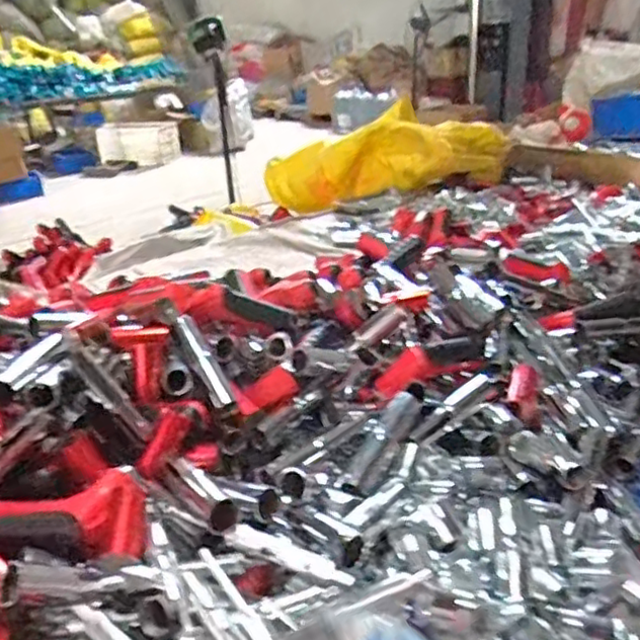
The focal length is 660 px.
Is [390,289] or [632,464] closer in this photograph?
[632,464]

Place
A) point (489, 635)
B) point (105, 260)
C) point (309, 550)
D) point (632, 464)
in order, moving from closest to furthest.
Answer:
point (489, 635)
point (309, 550)
point (632, 464)
point (105, 260)

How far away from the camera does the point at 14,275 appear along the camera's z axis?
7.179 feet

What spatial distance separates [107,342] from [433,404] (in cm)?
33.8

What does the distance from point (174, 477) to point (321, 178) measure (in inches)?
61.77

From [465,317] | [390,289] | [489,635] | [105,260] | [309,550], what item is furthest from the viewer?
[105,260]

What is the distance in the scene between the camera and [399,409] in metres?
0.64

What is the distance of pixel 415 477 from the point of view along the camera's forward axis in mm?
601

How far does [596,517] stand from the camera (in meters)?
0.62

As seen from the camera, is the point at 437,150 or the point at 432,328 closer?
the point at 432,328

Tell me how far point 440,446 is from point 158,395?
0.945 ft

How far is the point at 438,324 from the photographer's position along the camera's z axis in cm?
84.0

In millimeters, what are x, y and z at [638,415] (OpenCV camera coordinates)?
(360, 108, 752)

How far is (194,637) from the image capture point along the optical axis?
0.45m

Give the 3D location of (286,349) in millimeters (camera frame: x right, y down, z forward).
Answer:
(-39, 34, 758)

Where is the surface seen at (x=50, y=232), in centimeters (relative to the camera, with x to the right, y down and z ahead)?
(-98.5, -32.0, 242.6)

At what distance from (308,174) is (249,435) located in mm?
1494

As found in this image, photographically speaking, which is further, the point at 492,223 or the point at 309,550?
the point at 492,223

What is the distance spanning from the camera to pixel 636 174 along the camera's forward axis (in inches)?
68.04

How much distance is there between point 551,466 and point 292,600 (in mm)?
295

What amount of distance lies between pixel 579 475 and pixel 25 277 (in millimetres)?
1959

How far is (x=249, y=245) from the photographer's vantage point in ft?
5.01

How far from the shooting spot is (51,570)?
499 mm
